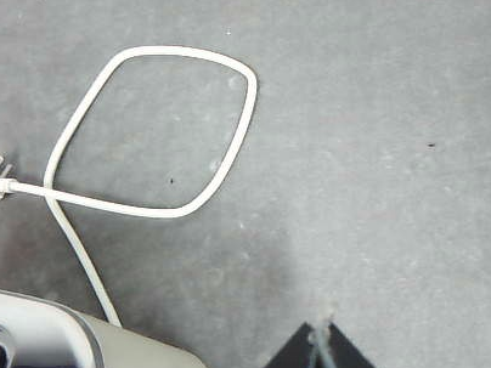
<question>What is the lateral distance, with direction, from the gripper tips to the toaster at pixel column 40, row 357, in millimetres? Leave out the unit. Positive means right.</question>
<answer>-128</answer>
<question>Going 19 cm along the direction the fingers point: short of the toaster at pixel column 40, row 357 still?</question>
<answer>No.</answer>
